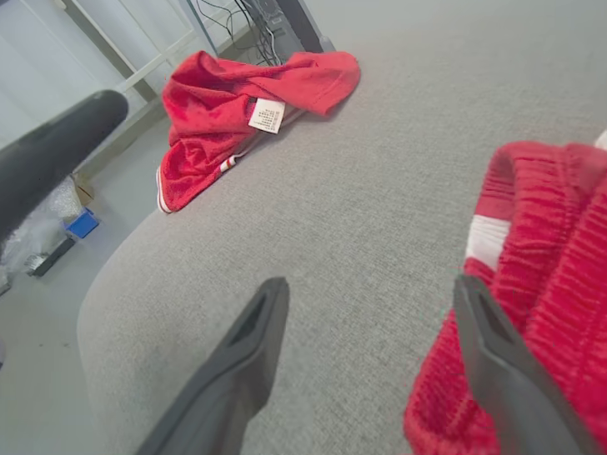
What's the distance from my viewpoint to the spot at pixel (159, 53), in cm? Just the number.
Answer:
271.3
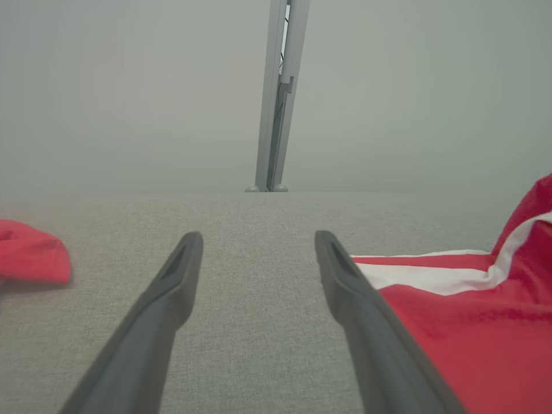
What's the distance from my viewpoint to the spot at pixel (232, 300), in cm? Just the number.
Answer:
23.6
